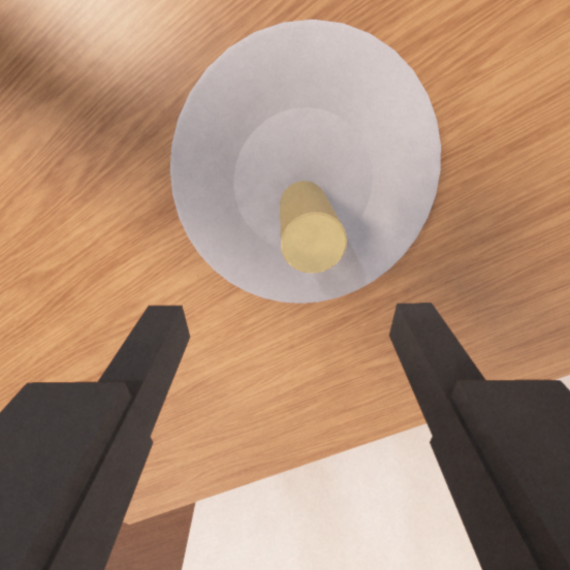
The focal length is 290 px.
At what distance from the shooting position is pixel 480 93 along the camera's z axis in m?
0.192

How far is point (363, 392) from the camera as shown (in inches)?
13.62

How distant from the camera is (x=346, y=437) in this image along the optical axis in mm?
393

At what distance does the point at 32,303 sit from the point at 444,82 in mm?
377

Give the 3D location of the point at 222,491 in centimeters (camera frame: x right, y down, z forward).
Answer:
(-10.0, 32.9, 46.2)

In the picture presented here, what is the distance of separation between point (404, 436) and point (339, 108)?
1.837ft

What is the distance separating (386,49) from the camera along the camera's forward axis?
0.161 metres

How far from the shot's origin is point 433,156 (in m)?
0.191

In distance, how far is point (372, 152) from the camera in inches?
8.05

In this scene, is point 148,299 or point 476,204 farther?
point 148,299

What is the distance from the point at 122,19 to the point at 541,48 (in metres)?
0.254

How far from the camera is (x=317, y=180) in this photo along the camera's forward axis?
0.703ft

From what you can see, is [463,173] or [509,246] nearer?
[463,173]

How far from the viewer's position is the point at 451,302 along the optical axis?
0.918 ft

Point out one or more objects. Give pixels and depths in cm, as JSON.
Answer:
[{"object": "plate", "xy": [309, 131], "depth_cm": 19.8}, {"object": "cylinder", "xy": [310, 228], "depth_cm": 15.3}]

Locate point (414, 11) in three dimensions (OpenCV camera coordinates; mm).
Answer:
(76, -159, 171)

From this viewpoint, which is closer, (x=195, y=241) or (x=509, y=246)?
(x=195, y=241)

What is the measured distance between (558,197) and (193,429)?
0.445 m
